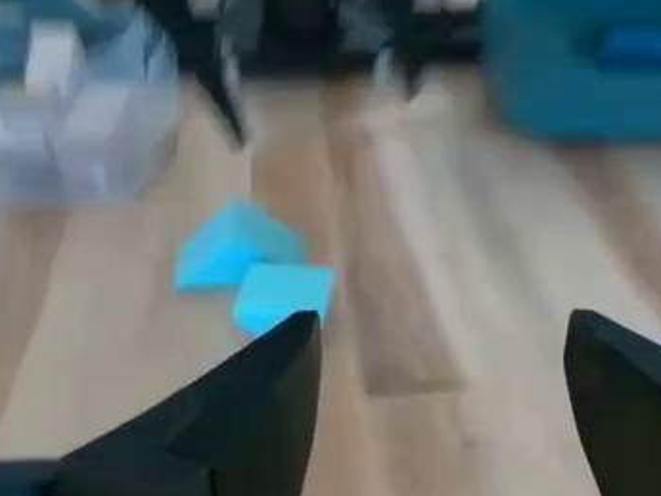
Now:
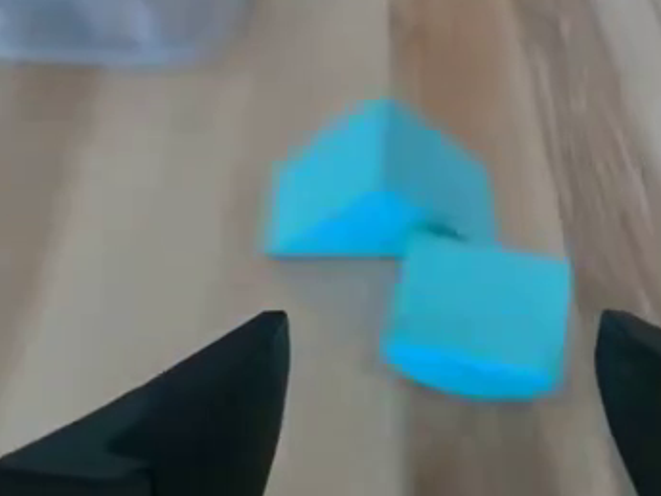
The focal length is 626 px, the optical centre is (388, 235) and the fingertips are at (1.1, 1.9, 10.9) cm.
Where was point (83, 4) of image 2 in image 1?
[63, 168]
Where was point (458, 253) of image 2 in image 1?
[274, 269]
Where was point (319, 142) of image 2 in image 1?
[203, 231]
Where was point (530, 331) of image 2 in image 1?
[313, 305]
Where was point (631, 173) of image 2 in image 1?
[386, 239]
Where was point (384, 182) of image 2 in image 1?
[235, 241]
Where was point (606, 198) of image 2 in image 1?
[372, 257]
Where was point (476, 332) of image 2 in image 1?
[284, 305]
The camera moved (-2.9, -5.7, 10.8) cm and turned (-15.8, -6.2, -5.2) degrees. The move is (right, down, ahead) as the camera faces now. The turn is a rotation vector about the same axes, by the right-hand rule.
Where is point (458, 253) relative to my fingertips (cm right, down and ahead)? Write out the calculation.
Same point in image 1: (274, 269)
Lens distortion: small
With the camera's turn undone = (274, 269) rotated by (15.8, 6.2, 5.2) degrees = (347, 87)
Shift in y = 87 - 253 = -166 px
Pixels from centre = 87 - 235 = -148 px
Depth = (focal length · move down - pixels from centre · move ahead) / shift = (626 · (-5.7) - (-148) · 10.8) / (-166) = (-3568.2 - (-1598.4)) / (-166) = -1969.8 / (-166) = 11.9 cm
Right of the camera = (x - centre x) · depth / focal length = (458 - 388) · 11.9 / 626 = 1.3 cm
Down from the camera = (y - centre y) · depth / focal length = (253 - 235) · 11.9 / 626 = 0.3 cm
Offset = (right, down, depth) - fingertips = (1.3, 0.3, 11.9) - (1.1, 1.9, 10.9) = (0.2, -1.6, 1.0) cm
Would the fingertips close on that exact spot? maybe
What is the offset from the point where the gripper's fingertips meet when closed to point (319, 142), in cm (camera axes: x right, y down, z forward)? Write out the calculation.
Same point in image 1: (203, 231)
Lens distortion: small
With the camera's turn undone = (203, 231) rotated by (15.8, 6.2, 5.2) degrees = (278, 42)
Shift in y = 42 - 142 = -100 px
Pixels from centre = 42 - 235 = -193 px
Depth = (focal length · move down - pixels from centre · move ahead) / shift = (626 · (-5.7) - (-193) · 10.8) / (-100) = (-3568.2 - (-2084.4)) / (-100) = -1483.8 / (-100) = 14.8 cm
Right of the camera = (x - centre x) · depth / focal length = (319 - 388) · 14.8 / 626 = -1.6 cm
Down from the camera = (y - centre y) · depth / focal length = (142 - 235) · 14.8 / 626 = -2.2 cm
Offset = (right, down, depth) - fingertips = (-1.6, -2.2, 14.8) - (1.1, 1.9, 10.9) = (-2.7, -4.1, 3.9) cm
Would the fingertips close on that exact spot? no
